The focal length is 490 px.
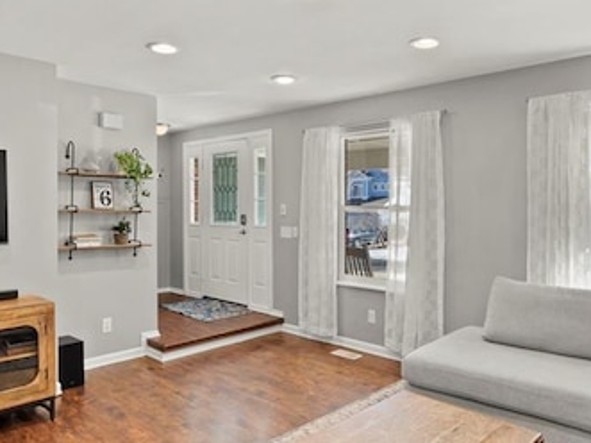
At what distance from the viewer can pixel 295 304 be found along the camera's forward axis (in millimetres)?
5304

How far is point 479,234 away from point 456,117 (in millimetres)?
969

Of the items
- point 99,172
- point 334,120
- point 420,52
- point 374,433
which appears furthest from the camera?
point 334,120

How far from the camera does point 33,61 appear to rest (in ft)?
11.5

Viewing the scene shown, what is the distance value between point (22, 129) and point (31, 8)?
1153 mm

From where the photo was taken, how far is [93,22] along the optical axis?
9.07 ft

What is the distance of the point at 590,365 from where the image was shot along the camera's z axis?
8.84ft

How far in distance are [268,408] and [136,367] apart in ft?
4.75

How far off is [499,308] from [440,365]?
649 mm

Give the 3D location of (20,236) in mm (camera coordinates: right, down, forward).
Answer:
(-1897, 105, 3491)

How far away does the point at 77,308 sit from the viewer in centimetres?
414

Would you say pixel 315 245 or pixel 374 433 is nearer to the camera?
pixel 374 433

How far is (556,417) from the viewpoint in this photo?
242cm

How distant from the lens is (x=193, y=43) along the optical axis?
311 cm

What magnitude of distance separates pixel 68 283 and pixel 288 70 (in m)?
2.45

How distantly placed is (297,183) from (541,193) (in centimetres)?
251

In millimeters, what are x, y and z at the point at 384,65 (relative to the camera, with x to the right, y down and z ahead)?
(654, -1133, 3568)

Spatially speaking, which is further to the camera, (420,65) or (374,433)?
(420,65)

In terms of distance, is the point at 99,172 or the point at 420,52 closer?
the point at 420,52

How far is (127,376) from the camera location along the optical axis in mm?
4020

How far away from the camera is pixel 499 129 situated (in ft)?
12.2

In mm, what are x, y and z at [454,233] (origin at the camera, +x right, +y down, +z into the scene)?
(1300, 93, 3983)

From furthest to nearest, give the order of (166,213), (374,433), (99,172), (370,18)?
(166,213), (99,172), (370,18), (374,433)
